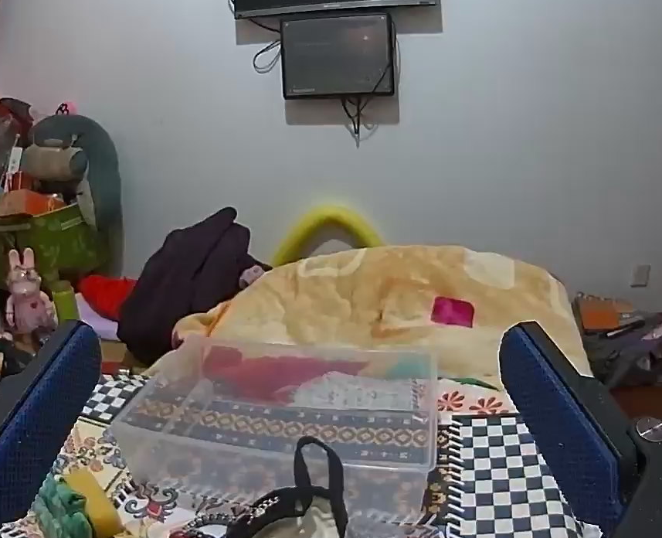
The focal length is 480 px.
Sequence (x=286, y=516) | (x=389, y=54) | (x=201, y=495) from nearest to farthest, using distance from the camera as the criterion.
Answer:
(x=286, y=516) < (x=201, y=495) < (x=389, y=54)

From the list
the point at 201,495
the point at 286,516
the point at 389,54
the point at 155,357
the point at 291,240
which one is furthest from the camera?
the point at 291,240

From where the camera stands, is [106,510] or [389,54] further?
[389,54]

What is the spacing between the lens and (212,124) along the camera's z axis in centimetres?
174.0

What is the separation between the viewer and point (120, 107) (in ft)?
5.808

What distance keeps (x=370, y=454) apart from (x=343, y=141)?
141.7 centimetres

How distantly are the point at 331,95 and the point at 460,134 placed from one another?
478mm

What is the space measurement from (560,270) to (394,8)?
1.165 m

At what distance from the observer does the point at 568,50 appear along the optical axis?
143.5 cm

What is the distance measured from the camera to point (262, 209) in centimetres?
182.7

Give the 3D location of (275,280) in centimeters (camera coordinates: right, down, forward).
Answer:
(-12.5, 2.6, 108.2)

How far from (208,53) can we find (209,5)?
19.2 centimetres

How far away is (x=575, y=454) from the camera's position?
0.086 metres

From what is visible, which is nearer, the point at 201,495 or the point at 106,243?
the point at 201,495

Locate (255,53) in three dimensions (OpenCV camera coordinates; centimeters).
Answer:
(-27.6, -78.9, 162.3)

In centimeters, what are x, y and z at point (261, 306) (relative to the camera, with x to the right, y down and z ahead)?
(-14.4, 8.0, 99.6)

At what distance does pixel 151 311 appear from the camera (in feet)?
3.351

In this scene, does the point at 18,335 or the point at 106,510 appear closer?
the point at 106,510

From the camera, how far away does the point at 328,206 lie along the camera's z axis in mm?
1777

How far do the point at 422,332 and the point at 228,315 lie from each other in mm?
396

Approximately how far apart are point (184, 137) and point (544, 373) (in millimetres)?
1865

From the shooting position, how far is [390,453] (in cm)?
41.8

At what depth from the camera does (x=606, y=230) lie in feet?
5.383
